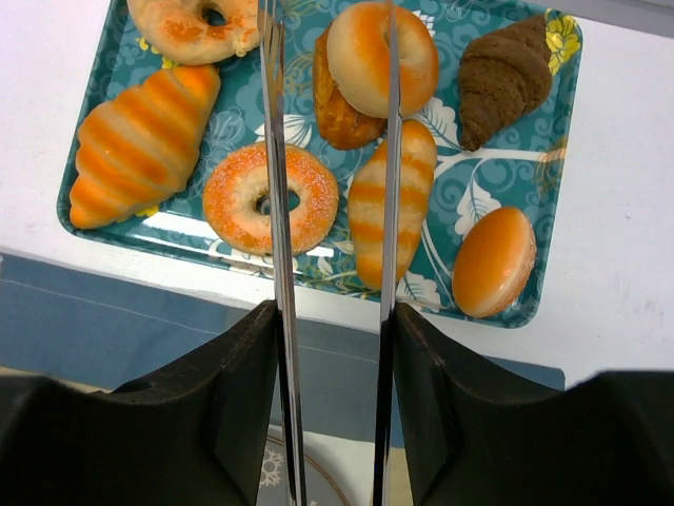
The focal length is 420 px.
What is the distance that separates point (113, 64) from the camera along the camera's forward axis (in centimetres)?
32.6

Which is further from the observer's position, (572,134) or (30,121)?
(572,134)

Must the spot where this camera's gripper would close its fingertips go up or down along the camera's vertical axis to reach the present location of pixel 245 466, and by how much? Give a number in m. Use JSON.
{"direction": "down", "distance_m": 0.031}

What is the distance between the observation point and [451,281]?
330 mm

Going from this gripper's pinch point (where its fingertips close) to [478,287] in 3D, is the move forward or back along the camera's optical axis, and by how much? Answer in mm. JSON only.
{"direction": "forward", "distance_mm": 142}

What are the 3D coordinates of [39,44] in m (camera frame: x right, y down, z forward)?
(-0.234, -0.164, 0.326)

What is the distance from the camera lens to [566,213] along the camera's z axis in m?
0.342

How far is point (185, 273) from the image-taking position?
1.053 feet

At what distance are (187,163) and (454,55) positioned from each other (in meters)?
0.233

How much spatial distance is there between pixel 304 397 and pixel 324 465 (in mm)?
50

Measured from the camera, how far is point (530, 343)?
1.092 ft

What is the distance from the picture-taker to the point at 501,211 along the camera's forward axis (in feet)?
0.998

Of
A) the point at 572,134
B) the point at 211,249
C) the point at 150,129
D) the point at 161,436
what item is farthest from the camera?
the point at 572,134

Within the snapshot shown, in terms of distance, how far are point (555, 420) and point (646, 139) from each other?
1.347 feet

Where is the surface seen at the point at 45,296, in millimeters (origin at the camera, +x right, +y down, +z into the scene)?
(-219, 35, 312)

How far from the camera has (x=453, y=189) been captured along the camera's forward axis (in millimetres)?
335

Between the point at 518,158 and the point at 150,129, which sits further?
the point at 518,158

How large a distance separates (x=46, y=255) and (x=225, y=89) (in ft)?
0.622

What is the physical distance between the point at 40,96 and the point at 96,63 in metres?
0.054

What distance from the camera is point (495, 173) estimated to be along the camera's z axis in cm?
33.8

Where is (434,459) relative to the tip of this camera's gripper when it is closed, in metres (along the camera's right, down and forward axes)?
(0.020, 0.020, -0.068)

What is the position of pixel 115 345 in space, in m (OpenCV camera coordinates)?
(-0.165, 0.071, 0.311)

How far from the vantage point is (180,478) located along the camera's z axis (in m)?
0.064

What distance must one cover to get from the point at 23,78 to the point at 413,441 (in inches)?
15.38

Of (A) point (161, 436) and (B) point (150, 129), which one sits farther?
(B) point (150, 129)

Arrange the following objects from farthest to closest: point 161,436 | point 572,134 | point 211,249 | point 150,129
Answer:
point 572,134, point 211,249, point 150,129, point 161,436

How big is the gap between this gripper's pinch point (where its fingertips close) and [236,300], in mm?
189
